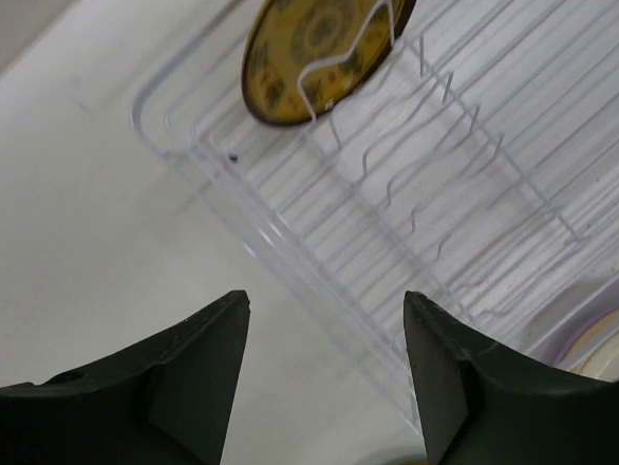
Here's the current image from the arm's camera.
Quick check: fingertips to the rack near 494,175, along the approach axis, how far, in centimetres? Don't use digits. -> Twenty centimetres
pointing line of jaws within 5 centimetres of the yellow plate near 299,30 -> Yep
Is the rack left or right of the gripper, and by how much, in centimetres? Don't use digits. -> Right fourteen centimetres
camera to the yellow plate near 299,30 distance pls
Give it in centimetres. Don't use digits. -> Twenty-six centimetres
